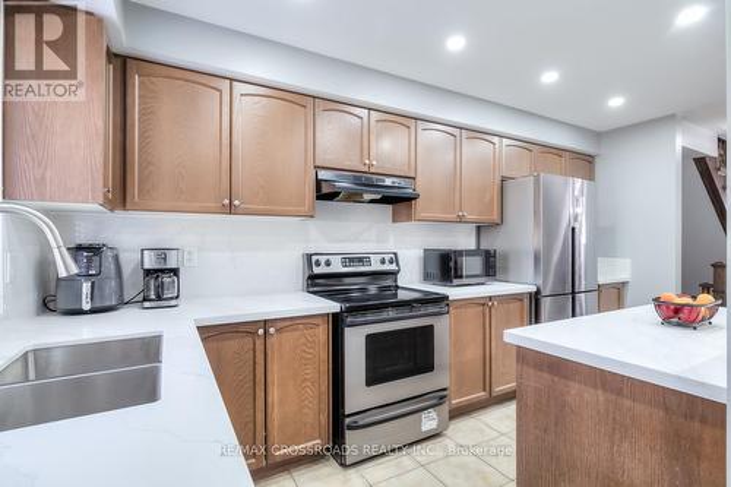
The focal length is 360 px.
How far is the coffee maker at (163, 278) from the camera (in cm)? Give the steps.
Opposite edges: (160, 248), (160, 308)
Real span ~ 31.5 cm
Span in the image = 308 - 248 = 60 px
Depth = focal length * real span / span in the image = 360 * 31.5 / 60 = 189.0 cm
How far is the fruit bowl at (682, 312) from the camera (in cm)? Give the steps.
Opposite edges: (653, 305), (719, 307)
Real span ~ 25.2 cm
Span in the image = sqrt((719 - 653)**2 + (307 - 305)**2) = 66 px
Depth = focal length * real span / span in the image = 360 * 25.2 / 66 = 137.5 cm
